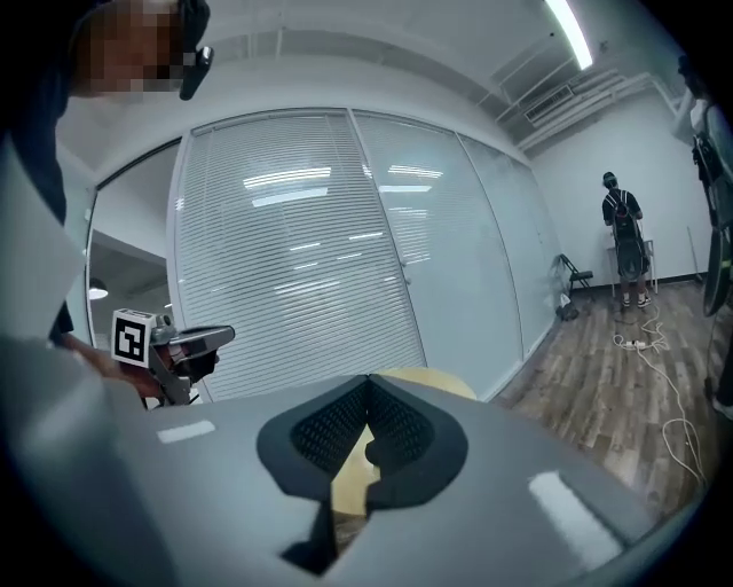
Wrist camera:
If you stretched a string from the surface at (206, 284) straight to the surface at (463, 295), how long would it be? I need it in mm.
1394 mm.

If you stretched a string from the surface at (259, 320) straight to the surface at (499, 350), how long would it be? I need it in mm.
1595 mm.

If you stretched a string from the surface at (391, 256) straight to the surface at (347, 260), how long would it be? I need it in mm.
234 mm.

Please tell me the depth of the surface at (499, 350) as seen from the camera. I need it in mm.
1118 mm.

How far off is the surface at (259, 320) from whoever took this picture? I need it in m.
0.673 m.

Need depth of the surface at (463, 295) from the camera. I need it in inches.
40.3 in.

